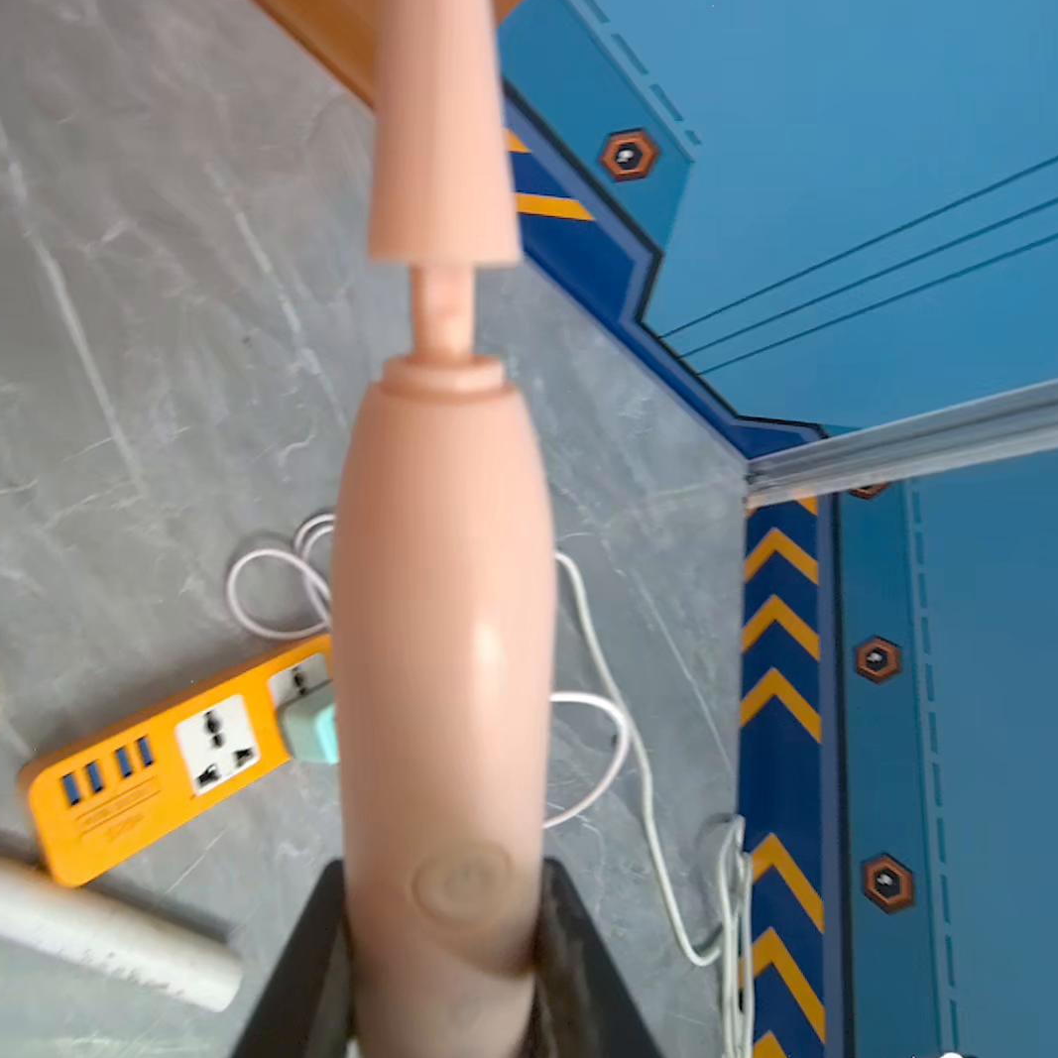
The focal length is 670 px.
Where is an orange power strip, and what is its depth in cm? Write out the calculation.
Position in the image: (114, 790)
Opposite edges: (165, 704), (212, 806)
Span in the image = sqrt((212 - 165)^2 + (806 - 704)^2) = 112 px
Real span: about 5.1 cm
Distance from the camera = focal length * real span / span in the image = 670 * 5.1 / 112 = 30.5 cm
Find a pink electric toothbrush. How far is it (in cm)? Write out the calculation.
Position in the image: (444, 542)
Opposite edges: (342, 527), (551, 527)
Span in the image = 551 - 342 = 209 px
Real span: about 1.9 cm
Distance from the camera = focal length * real span / span in the image = 670 * 1.9 / 209 = 6.1 cm
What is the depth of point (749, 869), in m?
0.66
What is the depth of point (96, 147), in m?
0.37
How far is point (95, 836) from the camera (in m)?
0.29
